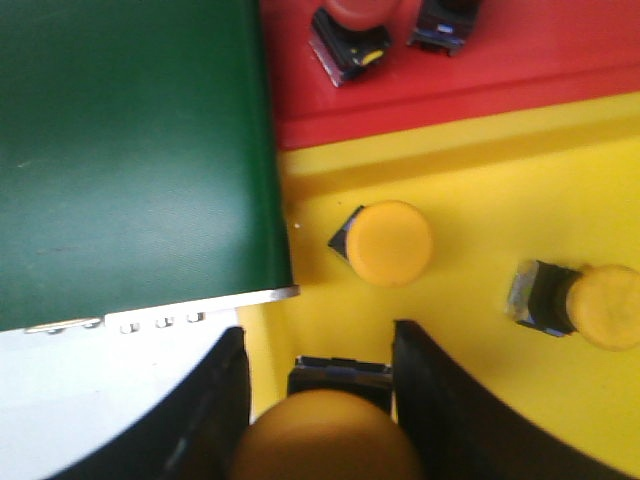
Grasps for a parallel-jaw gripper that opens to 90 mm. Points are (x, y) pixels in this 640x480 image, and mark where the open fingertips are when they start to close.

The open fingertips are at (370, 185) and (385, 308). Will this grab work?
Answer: Yes

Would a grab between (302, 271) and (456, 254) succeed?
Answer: Yes

